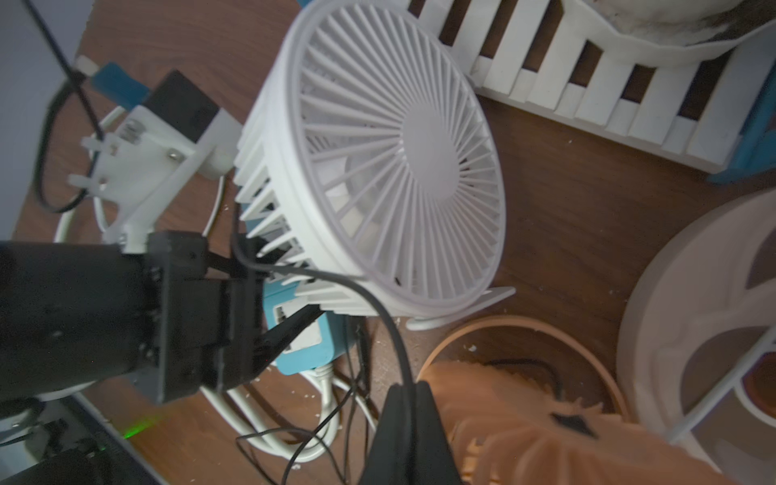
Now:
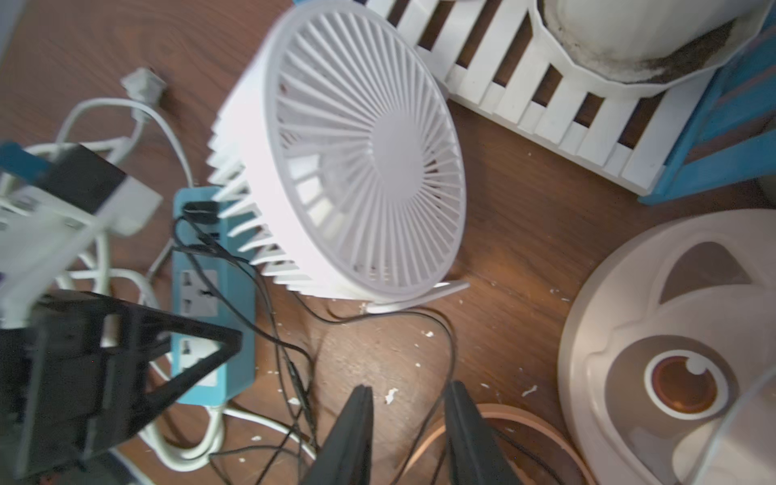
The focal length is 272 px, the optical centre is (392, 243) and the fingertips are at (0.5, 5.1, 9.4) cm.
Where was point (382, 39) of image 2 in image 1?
[405, 31]
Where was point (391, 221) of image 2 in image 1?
[430, 226]
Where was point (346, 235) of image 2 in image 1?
[381, 246]
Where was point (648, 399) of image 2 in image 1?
[740, 406]
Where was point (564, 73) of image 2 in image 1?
[604, 47]
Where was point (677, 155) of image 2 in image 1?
[757, 120]
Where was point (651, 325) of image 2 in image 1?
[737, 315]
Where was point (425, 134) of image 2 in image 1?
[456, 129]
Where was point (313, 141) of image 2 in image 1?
[340, 144]
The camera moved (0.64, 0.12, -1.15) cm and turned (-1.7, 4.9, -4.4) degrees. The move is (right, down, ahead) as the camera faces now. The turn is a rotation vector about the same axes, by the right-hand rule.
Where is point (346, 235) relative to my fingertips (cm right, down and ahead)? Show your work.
In image 1: (381, 246)
Lens distortion: small
Corrected for the turn = (381, 246) rotated by (1.7, -4.9, 4.4) degrees = (358, 236)
Parallax in x = 358 − 346 = 12 px
Pixels from centre = 358 − 392 = -34 px
Depth = (focal length × move right − pixels from centre × move ahead) ÷ parallax = (272 × 0.64 − (-34) × (-1.15)) ÷ 12 = (174.08 − 39.1) ÷ 12 = 134.98 ÷ 12 = 11.2 cm
Right of the camera = (x − centre x) × depth ÷ focal length = (346 − 392) × 11.2 ÷ 272 = -1.9 cm
Down from the camera = (y − centre y) × depth ÷ focal length = (235 − 243) × 11.2 ÷ 272 = -0.3 cm
Offset = (right, down, depth) − fingertips = (-1.9, -0.3, 11.2) − (0.5, 5.1, 9.4) = (-2.4, -5.4, 1.8) cm
Between the fingers? no
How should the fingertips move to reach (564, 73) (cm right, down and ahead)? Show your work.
In image 1: (604, 47)
Lens distortion: small
Corrected for the turn = (604, 47) rotated by (1.7, -4.9, 4.4) degrees = (586, 63)
Parallax in x = 586 − 564 = 22 px
Pixels from centre = 586 − 392 = 194 px
Depth = (focal length × move right − pixels from centre × move ahead) ÷ parallax = (272 × 0.64 − 194 × (-1.15)) ÷ 22 = (174.08 − (-223.1)) ÷ 22 = 397.18 ÷ 22 = 18.1 cm
Right of the camera ≈ 11.4 cm
Down from the camera ≈ -10.6 cm
Offset = (right, down, depth) − fingertips = (11.4, -10.6, 18.1) − (0.5, 5.1, 9.4) = (10.9, -15.7, 8.7) cm
Between the fingers? no
